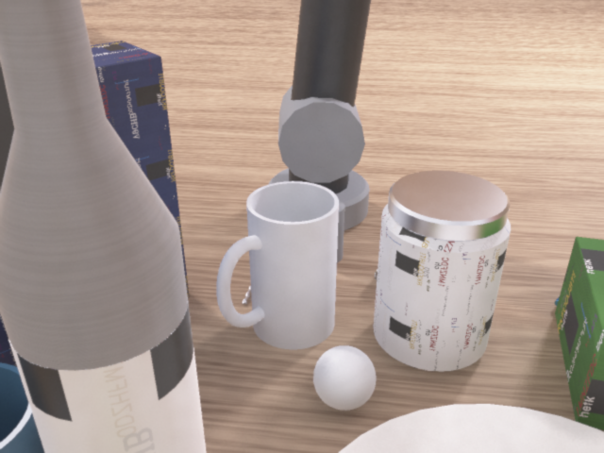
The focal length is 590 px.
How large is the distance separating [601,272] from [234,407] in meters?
0.275

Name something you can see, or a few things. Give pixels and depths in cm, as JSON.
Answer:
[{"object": "mug", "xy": [287, 265], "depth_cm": 42.1}, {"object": "ball", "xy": [344, 377], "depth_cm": 38.4}, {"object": "jar", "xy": [440, 268], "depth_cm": 38.8}]

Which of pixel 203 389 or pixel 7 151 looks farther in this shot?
pixel 203 389

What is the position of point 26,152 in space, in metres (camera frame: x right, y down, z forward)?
(-0.097, -0.026, 0.207)

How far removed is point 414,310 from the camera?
1.351ft

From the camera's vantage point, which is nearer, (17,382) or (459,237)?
(17,382)

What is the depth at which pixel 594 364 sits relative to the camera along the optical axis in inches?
14.67

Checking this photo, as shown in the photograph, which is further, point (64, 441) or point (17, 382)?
point (17, 382)

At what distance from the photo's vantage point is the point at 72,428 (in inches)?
9.71

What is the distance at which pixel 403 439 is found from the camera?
14.23 inches

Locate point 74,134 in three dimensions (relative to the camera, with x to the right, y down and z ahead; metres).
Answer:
(-0.080, -0.032, 0.207)

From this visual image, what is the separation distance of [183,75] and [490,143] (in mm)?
598

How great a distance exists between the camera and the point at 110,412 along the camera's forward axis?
9.58 inches

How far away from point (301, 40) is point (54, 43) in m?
0.383

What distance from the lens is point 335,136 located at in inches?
22.24

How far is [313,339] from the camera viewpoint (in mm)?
461

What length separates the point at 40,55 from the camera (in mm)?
192

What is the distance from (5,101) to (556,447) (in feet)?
1.209
